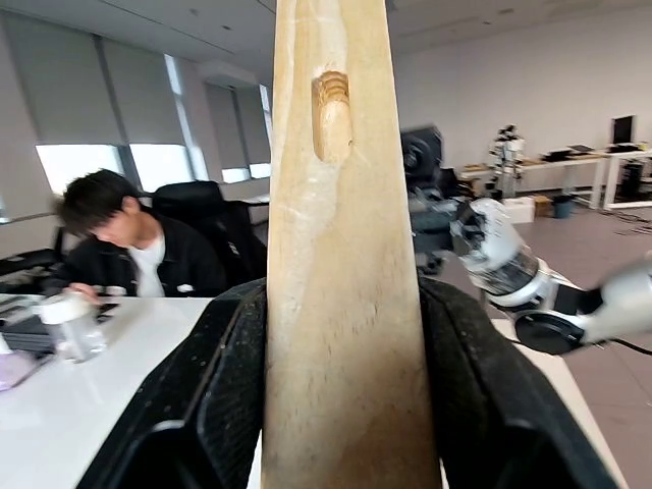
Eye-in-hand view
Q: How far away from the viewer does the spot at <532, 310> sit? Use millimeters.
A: about 319 millimeters
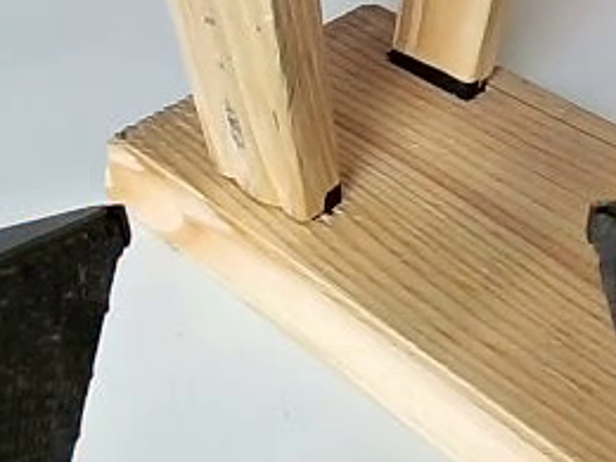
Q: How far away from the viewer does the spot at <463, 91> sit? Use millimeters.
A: about 258 millimeters
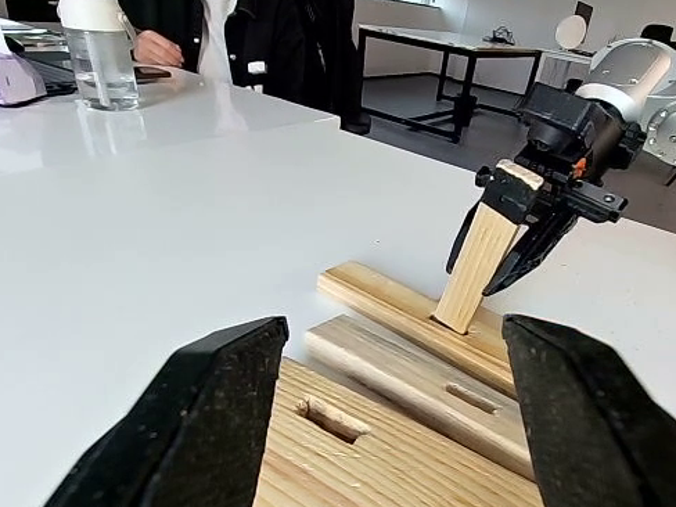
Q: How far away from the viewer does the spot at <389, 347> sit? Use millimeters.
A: about 250 millimeters
